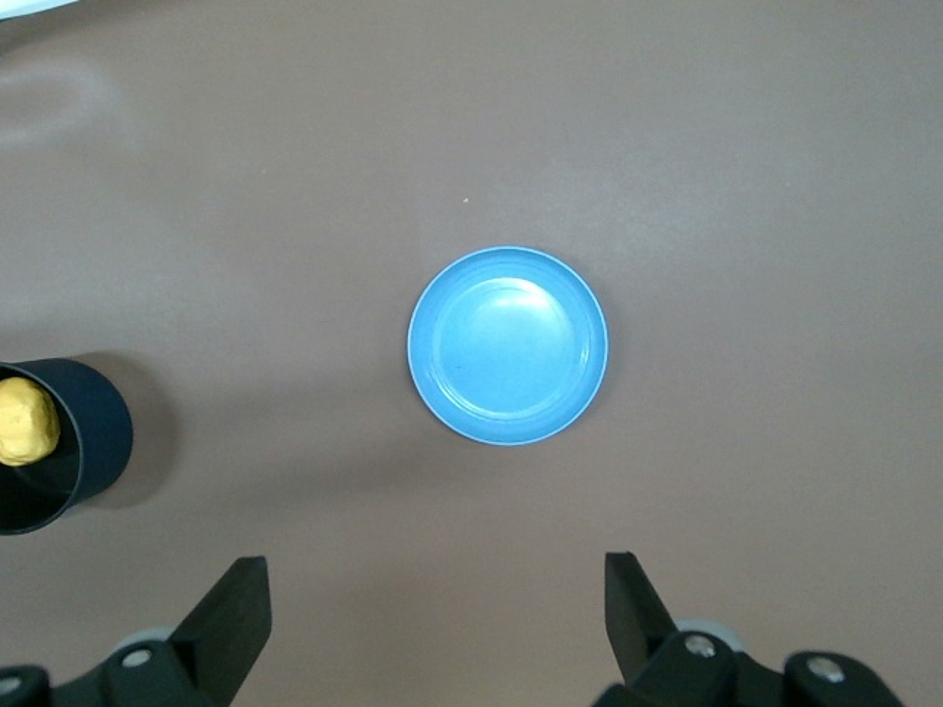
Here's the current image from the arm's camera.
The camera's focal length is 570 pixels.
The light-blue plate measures 197 millimeters across.
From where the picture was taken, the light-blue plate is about 574 millimeters away.
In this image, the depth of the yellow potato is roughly 570 millimeters.
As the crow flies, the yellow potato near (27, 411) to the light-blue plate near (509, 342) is 491 millimeters.
